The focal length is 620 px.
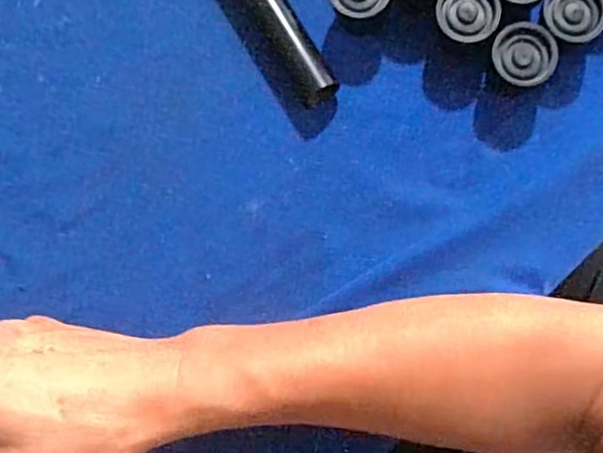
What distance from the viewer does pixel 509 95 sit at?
0.356 m

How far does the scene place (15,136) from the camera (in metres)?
0.398

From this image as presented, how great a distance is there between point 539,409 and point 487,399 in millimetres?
25

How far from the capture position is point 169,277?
37.9 centimetres

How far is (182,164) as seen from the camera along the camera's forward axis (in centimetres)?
38.8

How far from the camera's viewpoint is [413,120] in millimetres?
365

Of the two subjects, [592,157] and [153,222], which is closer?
[592,157]

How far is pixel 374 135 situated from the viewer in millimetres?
367

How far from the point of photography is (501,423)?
28.4 centimetres

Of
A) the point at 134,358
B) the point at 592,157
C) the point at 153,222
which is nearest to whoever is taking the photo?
the point at 134,358

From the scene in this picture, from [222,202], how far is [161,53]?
0.326 feet

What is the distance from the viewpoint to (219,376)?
29.3cm

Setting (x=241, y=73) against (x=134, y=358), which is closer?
(x=134, y=358)

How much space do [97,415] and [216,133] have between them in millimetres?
177

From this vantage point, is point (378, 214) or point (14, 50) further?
point (14, 50)

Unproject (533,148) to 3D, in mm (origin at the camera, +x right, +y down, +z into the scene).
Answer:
(138, -46, 353)

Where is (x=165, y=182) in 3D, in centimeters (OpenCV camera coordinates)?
(-8.0, -2.6, 38.9)

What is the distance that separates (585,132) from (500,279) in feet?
0.334

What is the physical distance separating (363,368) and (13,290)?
22.2 cm

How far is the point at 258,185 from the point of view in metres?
0.377

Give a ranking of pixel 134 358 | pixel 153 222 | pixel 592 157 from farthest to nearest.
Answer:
pixel 153 222, pixel 592 157, pixel 134 358

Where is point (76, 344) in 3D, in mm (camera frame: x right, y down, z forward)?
(-105, 56, 308)
